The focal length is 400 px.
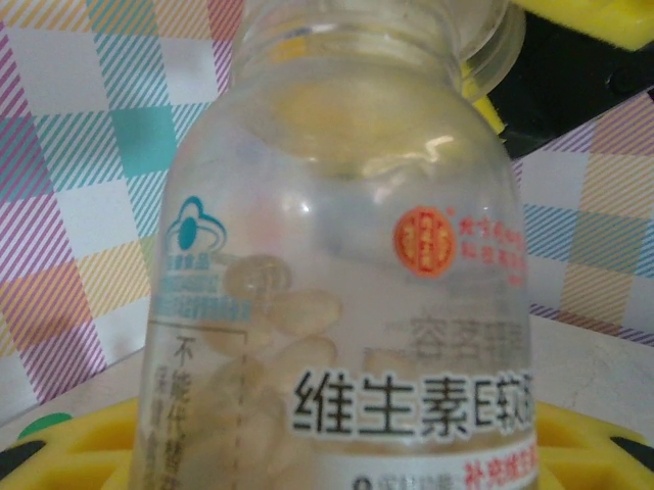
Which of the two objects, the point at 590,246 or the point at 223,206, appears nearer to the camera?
the point at 223,206

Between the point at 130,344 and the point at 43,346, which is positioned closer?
the point at 43,346

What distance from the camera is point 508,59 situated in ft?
0.346

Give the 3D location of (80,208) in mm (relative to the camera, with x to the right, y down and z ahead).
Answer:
(-304, -48, 503)

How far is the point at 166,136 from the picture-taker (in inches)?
22.82

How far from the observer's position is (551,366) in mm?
527

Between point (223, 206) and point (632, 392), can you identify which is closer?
point (223, 206)

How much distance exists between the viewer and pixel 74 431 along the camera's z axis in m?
0.066

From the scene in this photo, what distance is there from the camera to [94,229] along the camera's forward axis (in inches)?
20.48

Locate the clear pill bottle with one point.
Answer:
(337,255)

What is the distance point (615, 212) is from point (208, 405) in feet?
2.309

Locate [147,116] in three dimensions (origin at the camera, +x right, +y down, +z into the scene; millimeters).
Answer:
(-241, -180, 553)

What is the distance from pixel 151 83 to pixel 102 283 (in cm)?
28.3

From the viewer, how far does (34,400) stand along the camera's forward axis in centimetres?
49.7

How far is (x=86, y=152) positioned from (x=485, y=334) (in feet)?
1.841

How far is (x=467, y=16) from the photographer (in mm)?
103

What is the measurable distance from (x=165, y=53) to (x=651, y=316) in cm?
81.0

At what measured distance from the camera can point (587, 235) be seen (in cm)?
61.9
